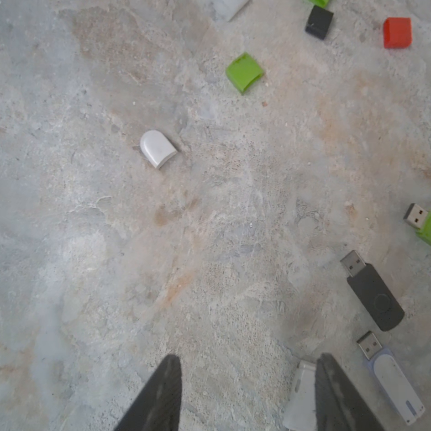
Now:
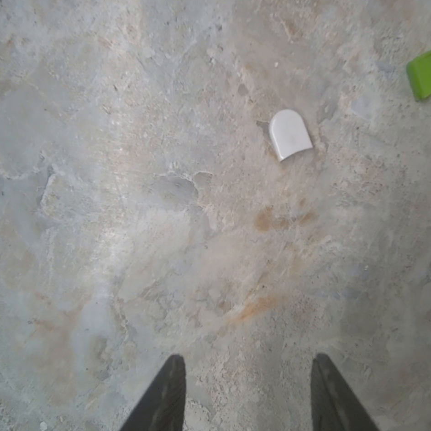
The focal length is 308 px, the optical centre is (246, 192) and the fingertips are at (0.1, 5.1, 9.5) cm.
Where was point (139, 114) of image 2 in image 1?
[41, 172]
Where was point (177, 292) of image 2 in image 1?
[111, 299]
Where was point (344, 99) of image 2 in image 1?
[190, 111]
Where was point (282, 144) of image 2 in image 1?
[155, 156]
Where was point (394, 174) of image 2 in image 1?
[246, 150]
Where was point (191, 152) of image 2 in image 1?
[89, 186]
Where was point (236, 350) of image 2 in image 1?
[173, 329]
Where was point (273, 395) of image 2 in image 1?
[214, 355]
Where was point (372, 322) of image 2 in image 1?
[271, 265]
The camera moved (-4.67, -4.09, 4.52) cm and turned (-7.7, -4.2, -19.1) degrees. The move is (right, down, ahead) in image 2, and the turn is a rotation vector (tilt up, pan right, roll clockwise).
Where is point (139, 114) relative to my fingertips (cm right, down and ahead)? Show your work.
In image 1: (41, 172)
Lens distortion: small
With the camera's turn undone = (41, 172) rotated by (7.7, 4.2, 19.1) degrees = (90, 70)
Shift in x = 90 − 139 = -49 px
Pixels from centre = 90 − 246 = -156 px
Depth = (focal length × move right − pixels from centre × move ahead) ÷ shift = (308 × (-4.67) − (-156) × 4.52) ÷ (-49) = (-1438.36 − (-705.12)) ÷ (-49) = -733.24 ÷ (-49) = 15.0 cm
Right of the camera ≈ -5.2 cm
Down from the camera ≈ -3.5 cm
Offset = (right, down, depth) − fingertips = (-5.2, -3.5, 15.0) − (0.1, 5.1, 9.5) = (-5.3, -8.6, 5.5) cm
Is that point where the fingertips would close? no
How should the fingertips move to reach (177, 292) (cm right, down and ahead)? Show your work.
In image 1: (111, 299)
Lens distortion: small
With the camera's turn undone = (111, 299) rotated by (7.7, 4.2, 19.1) degrees = (121, 210)
Shift in y = 210 − 292 = -82 px
Pixels from centre = 210 − 192 = 18 px
Depth = (focal length × move down − pixels from centre × move ahead) ÷ shift = (308 × (-4.09) − 18 × 4.52) ÷ (-82) = (-1259.72 − 81.36) ÷ (-82) = -1341.08 ÷ (-82) = 16.4 cm
Right of the camera ≈ -3.6 cm
Down from the camera ≈ 4.9 cm
Offset = (right, down, depth) − fingertips = (-3.6, 4.9, 16.4) − (0.1, 5.1, 9.5) = (-3.7, -0.2, 6.9) cm
Is that point where the fingertips would close? no
